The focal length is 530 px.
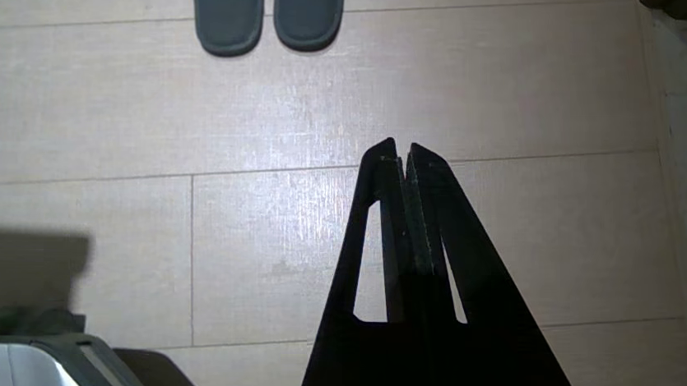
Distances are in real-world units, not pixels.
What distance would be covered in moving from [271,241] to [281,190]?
0.062 metres

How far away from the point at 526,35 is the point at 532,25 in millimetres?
15

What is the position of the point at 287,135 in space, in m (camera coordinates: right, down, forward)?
(-0.067, -0.069, 0.638)

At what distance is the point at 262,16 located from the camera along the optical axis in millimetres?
657

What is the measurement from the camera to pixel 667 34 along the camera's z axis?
645mm

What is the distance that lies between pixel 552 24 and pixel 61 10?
615mm

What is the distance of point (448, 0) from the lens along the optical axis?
65.7 cm

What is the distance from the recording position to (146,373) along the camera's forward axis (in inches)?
23.53

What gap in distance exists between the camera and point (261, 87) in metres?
0.646

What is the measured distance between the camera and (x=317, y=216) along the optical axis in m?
0.623

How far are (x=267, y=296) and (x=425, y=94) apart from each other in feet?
1.000

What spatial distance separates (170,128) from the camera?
0.641 metres

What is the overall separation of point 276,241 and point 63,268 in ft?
0.803

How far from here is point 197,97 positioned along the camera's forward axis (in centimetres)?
64.5

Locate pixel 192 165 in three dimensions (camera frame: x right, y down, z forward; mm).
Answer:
(-179, -33, 634)

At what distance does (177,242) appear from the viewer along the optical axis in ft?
2.036

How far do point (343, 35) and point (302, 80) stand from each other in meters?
0.077

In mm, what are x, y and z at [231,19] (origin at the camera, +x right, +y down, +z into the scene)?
(-137, -213, 645)
